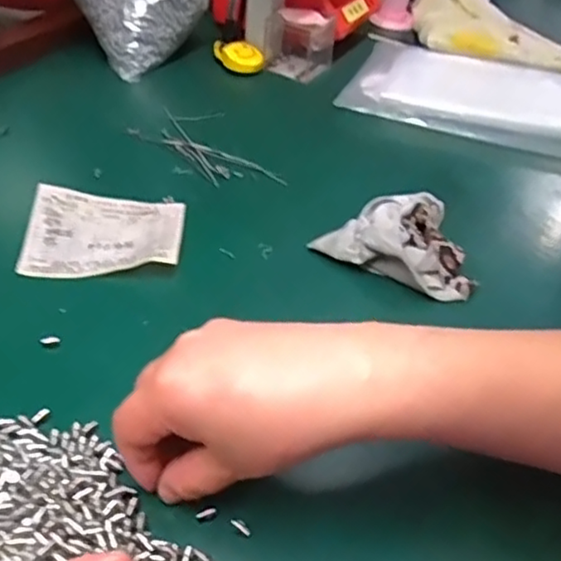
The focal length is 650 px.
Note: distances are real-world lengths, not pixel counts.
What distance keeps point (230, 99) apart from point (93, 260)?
12.09 inches

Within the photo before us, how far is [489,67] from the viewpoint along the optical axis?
704mm

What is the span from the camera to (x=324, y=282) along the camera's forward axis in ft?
1.494

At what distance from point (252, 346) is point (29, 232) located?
0.264m

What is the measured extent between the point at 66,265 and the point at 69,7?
1.363ft

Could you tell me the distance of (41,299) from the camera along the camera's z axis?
41.9cm

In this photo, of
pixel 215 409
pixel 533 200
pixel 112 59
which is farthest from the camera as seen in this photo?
pixel 112 59

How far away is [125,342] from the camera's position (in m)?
0.399

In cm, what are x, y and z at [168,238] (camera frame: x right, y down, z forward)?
(-8.0, -2.9, 46.0)

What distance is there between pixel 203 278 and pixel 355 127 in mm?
277

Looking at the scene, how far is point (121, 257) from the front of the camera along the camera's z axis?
0.452 m

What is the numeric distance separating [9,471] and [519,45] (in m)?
0.687

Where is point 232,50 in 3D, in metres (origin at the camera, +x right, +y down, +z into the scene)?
(-0.053, -0.244, 0.707)

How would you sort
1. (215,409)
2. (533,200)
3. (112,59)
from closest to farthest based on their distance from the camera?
(215,409) → (533,200) → (112,59)

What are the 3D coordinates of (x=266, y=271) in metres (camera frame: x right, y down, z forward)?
(-0.011, -0.006, 0.459)

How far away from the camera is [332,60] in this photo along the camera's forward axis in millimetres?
741

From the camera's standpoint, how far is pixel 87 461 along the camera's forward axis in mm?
323

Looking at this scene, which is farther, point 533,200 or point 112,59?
point 112,59

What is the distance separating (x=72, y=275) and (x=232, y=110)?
0.313 metres

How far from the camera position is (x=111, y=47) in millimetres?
685

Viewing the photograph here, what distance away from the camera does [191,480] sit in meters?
0.295

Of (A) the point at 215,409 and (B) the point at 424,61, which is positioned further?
(B) the point at 424,61
